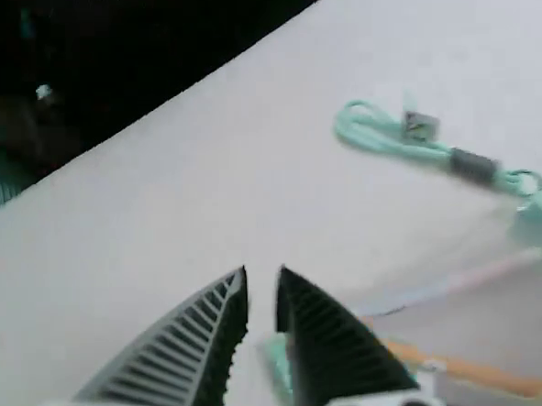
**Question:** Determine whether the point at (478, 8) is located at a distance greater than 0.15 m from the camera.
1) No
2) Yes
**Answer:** 2

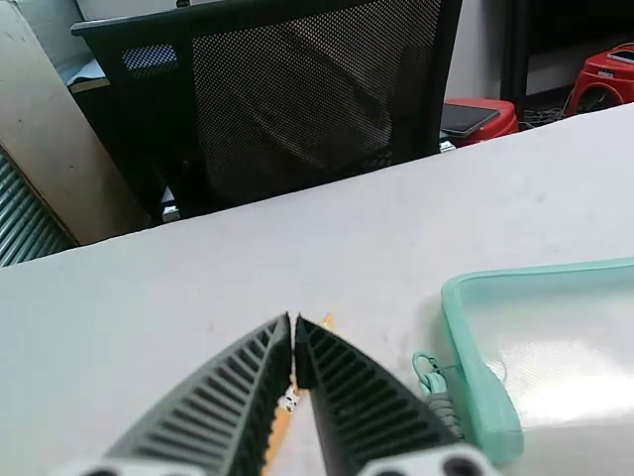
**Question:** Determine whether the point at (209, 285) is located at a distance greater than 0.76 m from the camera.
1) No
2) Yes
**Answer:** 1

